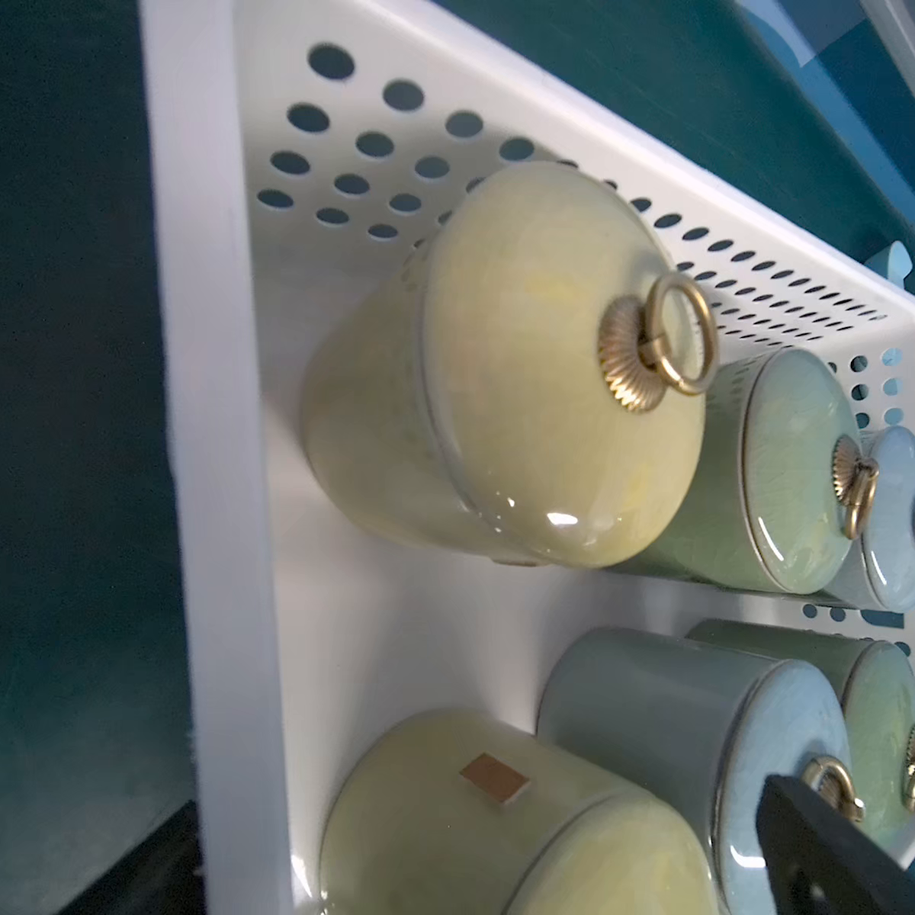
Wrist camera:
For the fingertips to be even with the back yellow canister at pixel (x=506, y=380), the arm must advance 3.5 cm.
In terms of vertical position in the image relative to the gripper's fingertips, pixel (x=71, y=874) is further down.
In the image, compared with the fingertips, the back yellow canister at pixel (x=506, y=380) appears higher.
